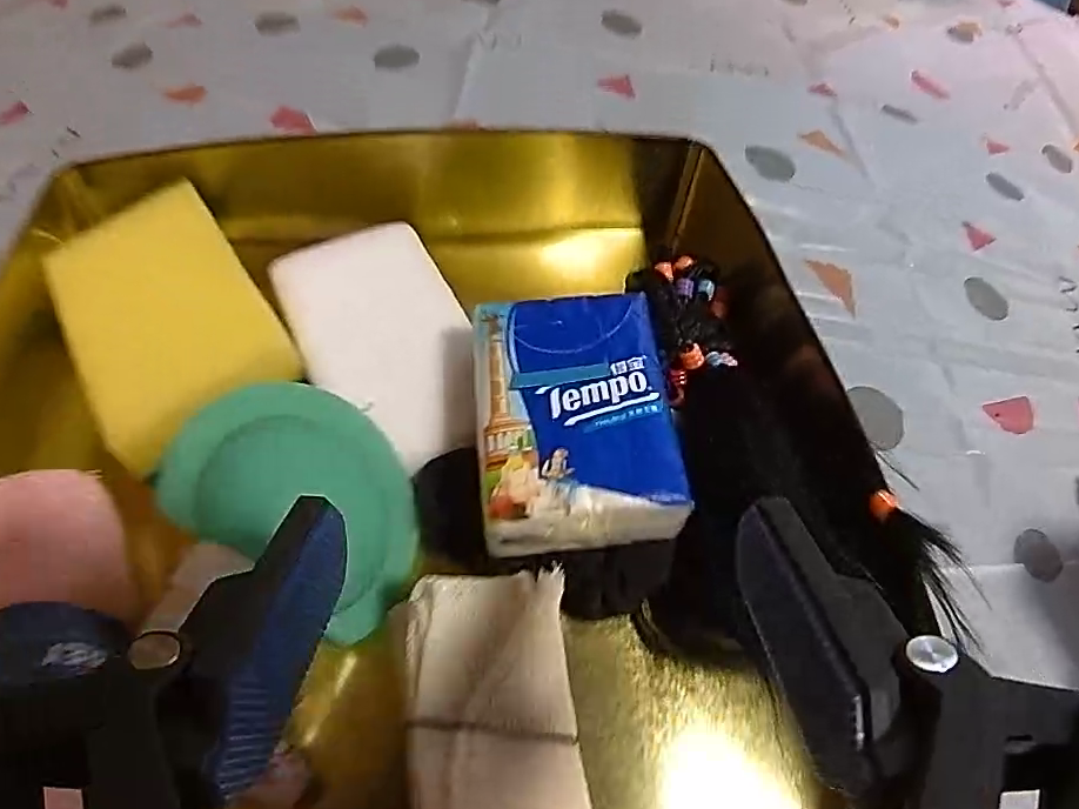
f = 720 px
The white sponge seen at (381,327) has a depth from the camera of 23.7 centimetres.
The gold box appears at a camera distance of 17.4 centimetres.
In the depth comparison of the tissue pack and the yellow sponge seen at (158,315), the closer one is the tissue pack.
The folded cloth appears at a camera distance of 15.3 centimetres.
To grasp the tissue pack, the gripper must open about 5.3 centimetres.
